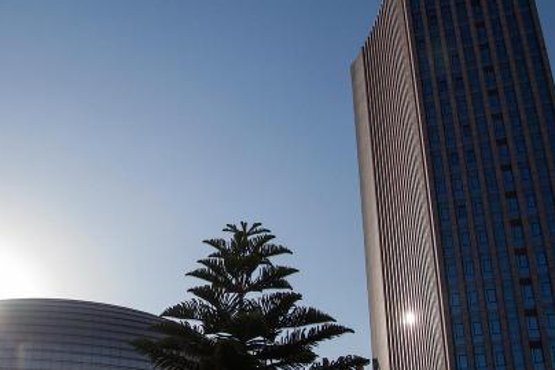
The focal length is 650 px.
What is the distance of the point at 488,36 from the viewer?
78.7 meters

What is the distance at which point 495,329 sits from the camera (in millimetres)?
67436

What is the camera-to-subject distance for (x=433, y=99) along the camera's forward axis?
77.3 metres

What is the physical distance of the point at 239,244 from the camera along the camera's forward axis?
64.0 ft

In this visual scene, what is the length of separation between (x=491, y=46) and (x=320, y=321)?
67.0m

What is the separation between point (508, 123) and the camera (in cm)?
7485

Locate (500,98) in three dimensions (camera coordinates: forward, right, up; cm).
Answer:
(7592, 2461, 965)

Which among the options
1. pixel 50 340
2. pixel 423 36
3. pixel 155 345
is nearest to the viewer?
pixel 155 345

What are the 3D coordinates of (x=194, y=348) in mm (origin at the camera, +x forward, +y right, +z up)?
(17921, -2331, -4560)

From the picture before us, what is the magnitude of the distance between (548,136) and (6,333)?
6203 centimetres

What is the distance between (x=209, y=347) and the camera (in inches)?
704

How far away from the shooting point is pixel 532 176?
72537mm

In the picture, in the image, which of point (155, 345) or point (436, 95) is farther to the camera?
point (436, 95)

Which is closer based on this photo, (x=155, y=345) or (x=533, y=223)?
(x=155, y=345)

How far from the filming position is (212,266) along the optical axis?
19345 millimetres

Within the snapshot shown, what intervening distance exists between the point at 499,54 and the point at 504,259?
23926 mm

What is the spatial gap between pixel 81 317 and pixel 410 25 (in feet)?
171

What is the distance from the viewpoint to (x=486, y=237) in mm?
71113

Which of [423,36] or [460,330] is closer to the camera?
[460,330]

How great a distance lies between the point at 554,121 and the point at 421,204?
16449 mm

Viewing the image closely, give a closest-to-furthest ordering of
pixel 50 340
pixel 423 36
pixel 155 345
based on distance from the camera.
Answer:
pixel 155 345 < pixel 50 340 < pixel 423 36

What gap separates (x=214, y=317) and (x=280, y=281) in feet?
7.18

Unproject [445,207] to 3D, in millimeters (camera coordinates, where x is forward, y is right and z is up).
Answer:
(72984, 17978, -2395)
